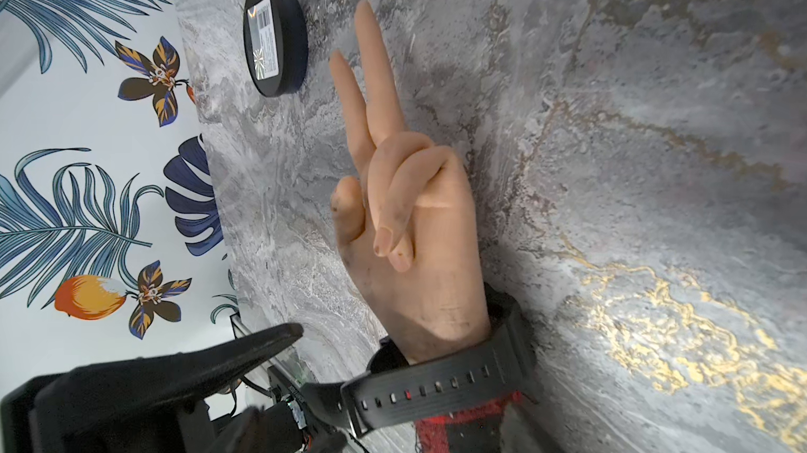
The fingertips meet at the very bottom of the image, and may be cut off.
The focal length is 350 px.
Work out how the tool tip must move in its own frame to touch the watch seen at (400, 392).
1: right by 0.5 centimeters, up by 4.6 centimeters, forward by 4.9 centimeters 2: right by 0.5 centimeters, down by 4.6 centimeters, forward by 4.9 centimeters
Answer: 2
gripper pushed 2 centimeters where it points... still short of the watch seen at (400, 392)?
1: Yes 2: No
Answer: 1
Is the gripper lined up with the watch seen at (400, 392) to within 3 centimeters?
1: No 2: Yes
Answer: 1
